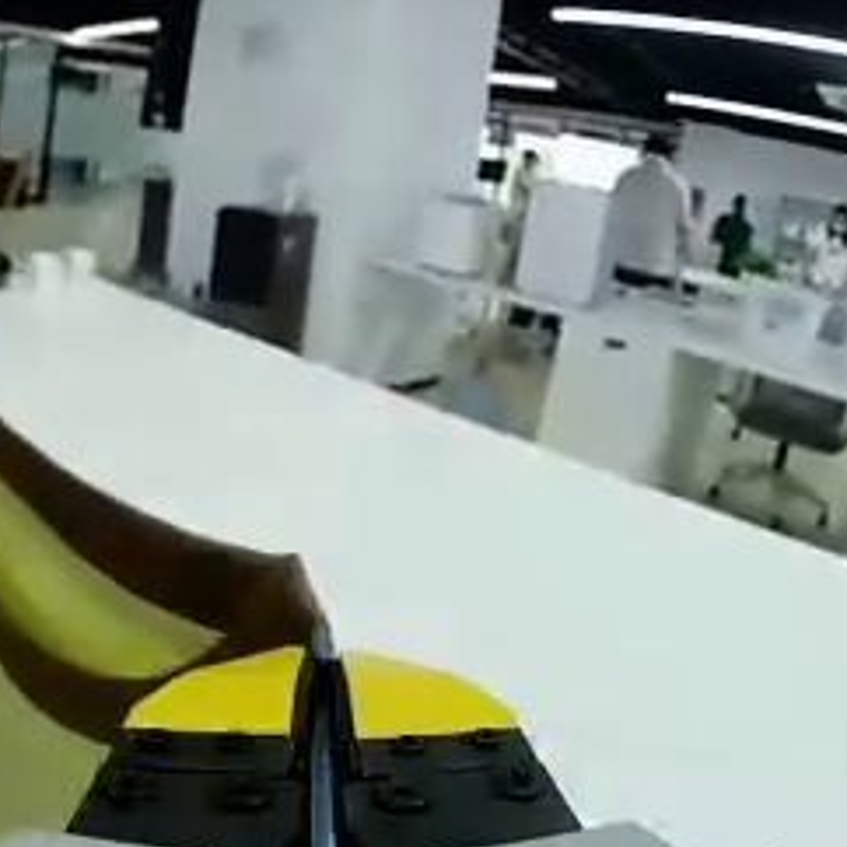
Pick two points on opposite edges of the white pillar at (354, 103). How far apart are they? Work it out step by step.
Real size ≈ 141.0 cm
Edges: (192, 76), (482, 125)
Apparent size = √((482 - 192)² + (125 - 76)²) = 294 px
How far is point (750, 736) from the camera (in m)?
0.448
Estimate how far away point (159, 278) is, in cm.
365.8
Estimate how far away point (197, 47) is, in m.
3.380
